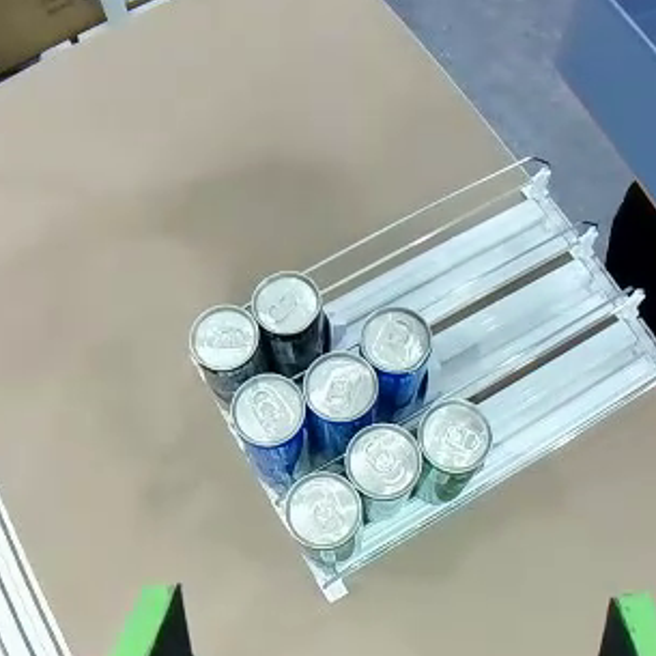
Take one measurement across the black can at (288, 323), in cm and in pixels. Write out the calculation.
True size ≈ 4.7 cm
Opposite edges: (264, 333), (324, 310)
Size in pixels = √((324 - 264)² + (333 - 310)²) = 64 px
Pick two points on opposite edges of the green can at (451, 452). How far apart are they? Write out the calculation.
True size ≈ 4.4 cm
Opposite edges: (421, 451), (486, 454)
Size in pixels = √((486 - 421)² + (454 - 451)²) = 65 px
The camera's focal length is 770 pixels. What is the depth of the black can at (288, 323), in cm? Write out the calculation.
Distance from the camera = focal length × true size / size in pixels = 770 × 4.7 / 64 = 56.5 cm
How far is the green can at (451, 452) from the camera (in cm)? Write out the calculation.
Distance from the camera = focal length × true size / size in pixels = 770 × 4.4 / 65 = 52.1 cm
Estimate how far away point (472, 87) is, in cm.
187.5
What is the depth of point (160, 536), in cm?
63.7
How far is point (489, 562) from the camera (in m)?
0.636
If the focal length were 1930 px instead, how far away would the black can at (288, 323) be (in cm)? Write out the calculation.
Distance from the camera = focal length × true size / size in pixels = 1930 × 4.7 / 64 = 141.7 cm
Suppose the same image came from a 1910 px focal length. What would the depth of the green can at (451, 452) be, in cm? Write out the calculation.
Distance from the camera = focal length × true size / size in pixels = 1910 × 4.4 / 65 = 129.3 cm
